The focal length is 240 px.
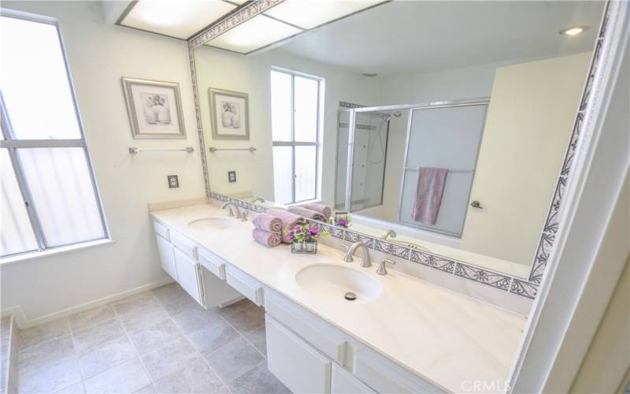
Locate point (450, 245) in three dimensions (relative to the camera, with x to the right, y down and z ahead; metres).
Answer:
(0.64, 0.23, 1.12)

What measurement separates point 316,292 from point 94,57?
2353 millimetres

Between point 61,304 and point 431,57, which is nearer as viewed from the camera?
point 431,57

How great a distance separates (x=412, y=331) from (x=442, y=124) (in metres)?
0.90

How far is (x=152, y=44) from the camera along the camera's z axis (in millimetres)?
2027

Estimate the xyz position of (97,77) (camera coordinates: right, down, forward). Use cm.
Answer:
(-168, -92, 184)

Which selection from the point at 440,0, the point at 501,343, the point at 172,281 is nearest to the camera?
the point at 501,343

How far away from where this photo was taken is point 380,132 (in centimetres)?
137

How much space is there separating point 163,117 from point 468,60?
2.34 m

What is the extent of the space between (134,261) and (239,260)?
1.60 m

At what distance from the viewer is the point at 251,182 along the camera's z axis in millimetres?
2174

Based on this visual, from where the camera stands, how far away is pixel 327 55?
61.1 inches

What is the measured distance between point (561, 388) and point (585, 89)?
82 cm

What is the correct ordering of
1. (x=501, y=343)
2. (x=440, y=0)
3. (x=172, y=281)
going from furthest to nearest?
(x=172, y=281) → (x=440, y=0) → (x=501, y=343)

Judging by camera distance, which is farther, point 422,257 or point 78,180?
point 78,180

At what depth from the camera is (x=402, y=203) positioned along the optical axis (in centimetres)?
130

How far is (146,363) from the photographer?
160 centimetres

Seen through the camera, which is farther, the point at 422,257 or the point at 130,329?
the point at 130,329

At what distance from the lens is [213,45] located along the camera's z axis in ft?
6.91

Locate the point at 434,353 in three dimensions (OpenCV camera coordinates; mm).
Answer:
(372, 488, 745)

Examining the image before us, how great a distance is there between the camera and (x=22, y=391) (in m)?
1.39

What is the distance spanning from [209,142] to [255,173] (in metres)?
0.64

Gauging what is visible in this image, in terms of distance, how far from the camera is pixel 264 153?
2055mm
